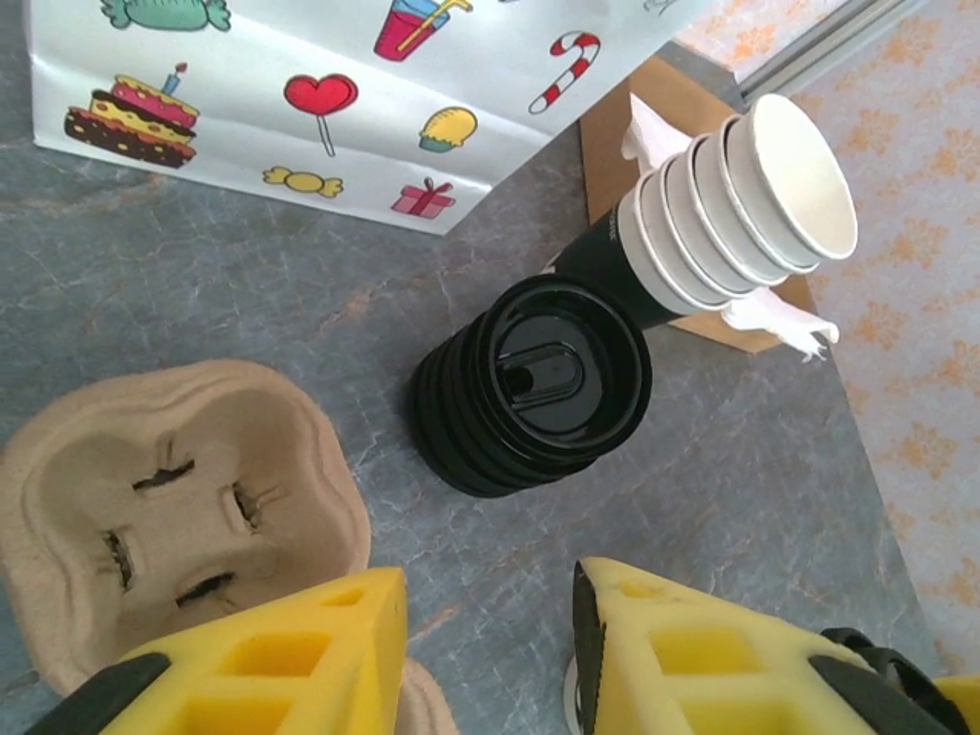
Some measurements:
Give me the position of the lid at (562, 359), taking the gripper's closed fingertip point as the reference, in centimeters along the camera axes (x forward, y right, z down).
(20.7, 3.9, -4.0)
